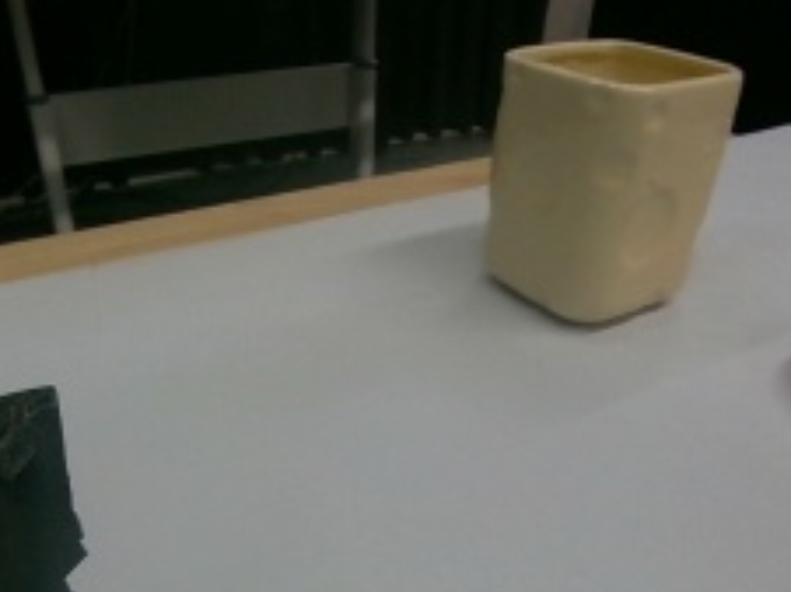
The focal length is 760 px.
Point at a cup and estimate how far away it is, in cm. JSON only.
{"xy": [607, 173], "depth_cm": 31.3}
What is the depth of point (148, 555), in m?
0.238
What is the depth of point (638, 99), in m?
0.296
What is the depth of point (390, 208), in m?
0.481
